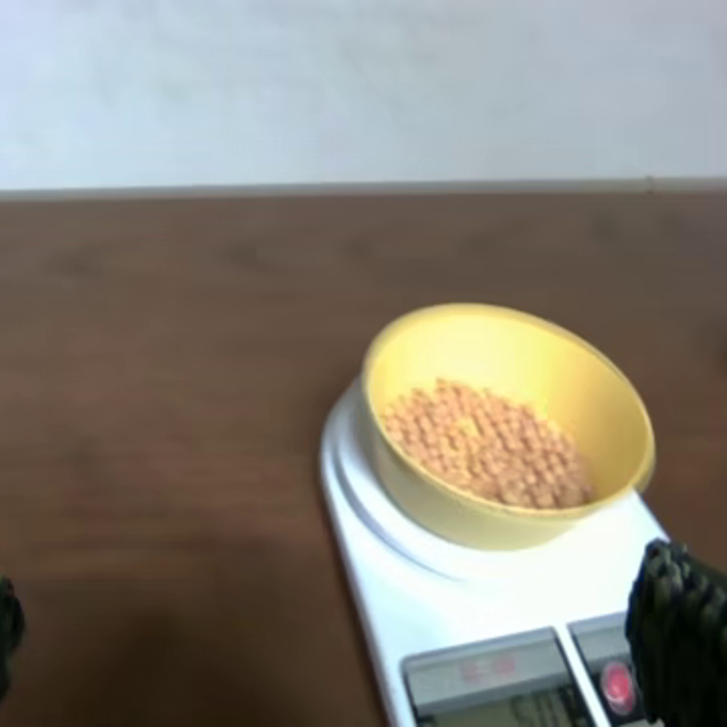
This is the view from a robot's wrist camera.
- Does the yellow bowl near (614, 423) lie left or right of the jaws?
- For the yellow bowl near (614, 423), it's right.
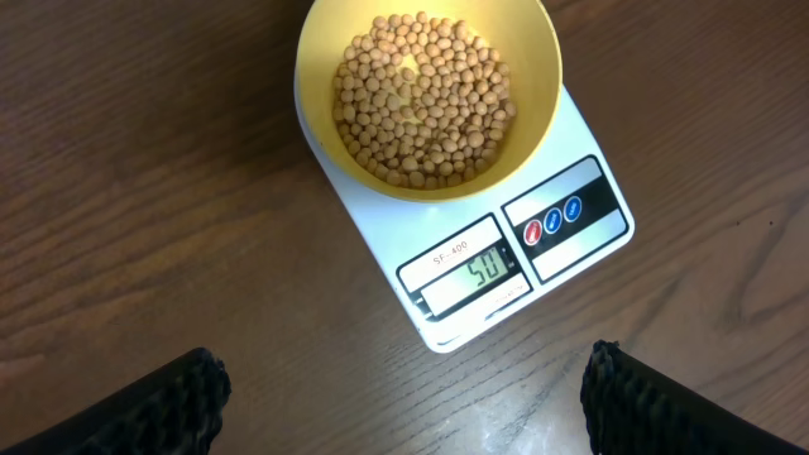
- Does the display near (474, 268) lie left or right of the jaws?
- For the display near (474, 268), it's right.
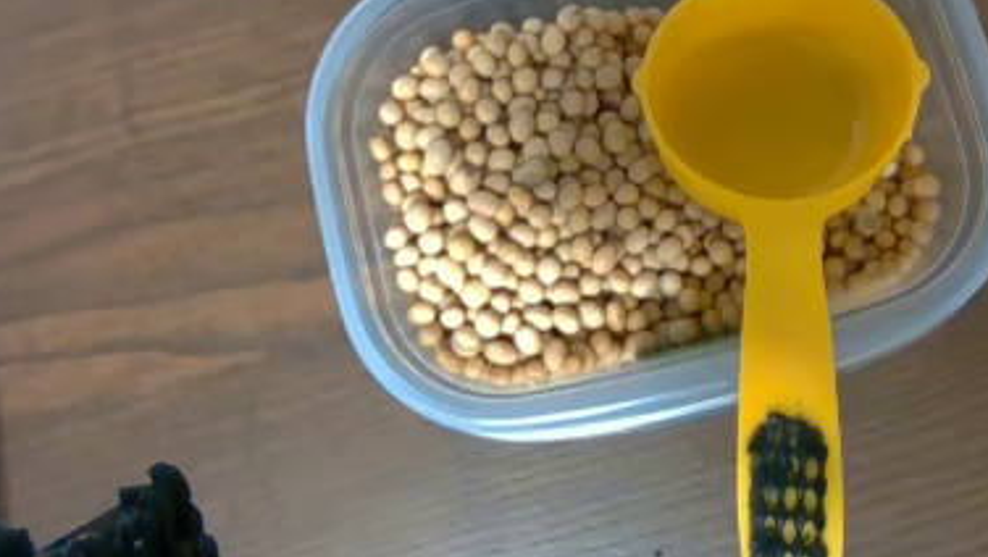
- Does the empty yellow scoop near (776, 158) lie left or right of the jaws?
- For the empty yellow scoop near (776, 158), it's right.
